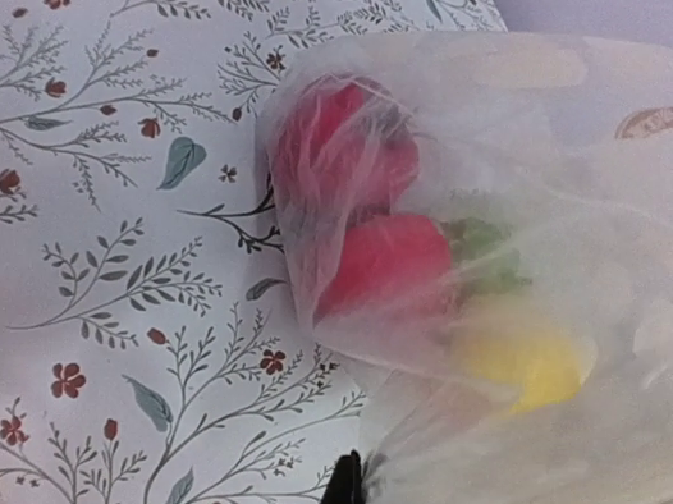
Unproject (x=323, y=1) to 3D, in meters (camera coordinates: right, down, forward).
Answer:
(-0.012, -0.189, 0.294)

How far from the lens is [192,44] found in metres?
0.227

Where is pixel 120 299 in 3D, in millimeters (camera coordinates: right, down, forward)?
(-100, 22, 184)

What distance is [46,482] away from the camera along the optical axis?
0.477ft

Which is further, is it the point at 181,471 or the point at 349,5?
the point at 349,5

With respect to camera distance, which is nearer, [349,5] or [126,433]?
[126,433]

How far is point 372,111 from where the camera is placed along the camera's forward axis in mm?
146

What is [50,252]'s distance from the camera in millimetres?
169

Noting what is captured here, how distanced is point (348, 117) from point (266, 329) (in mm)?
124

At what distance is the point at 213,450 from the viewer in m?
0.194

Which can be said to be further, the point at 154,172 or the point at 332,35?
the point at 332,35

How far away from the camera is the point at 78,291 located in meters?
0.174

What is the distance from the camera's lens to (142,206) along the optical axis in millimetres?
198

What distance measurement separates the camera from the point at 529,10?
0.481 m

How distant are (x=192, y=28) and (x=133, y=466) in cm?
23.8

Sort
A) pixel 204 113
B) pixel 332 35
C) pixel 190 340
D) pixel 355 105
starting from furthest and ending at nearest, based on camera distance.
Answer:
pixel 332 35, pixel 204 113, pixel 190 340, pixel 355 105

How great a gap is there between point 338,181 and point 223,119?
0.391 ft

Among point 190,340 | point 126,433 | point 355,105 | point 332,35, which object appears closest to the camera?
point 355,105

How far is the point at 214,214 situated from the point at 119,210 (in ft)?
0.163

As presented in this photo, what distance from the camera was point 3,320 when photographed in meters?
0.151

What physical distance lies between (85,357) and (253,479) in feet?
0.339

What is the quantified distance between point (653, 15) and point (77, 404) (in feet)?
2.095

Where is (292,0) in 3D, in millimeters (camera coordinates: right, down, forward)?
(-34, -180, 277)
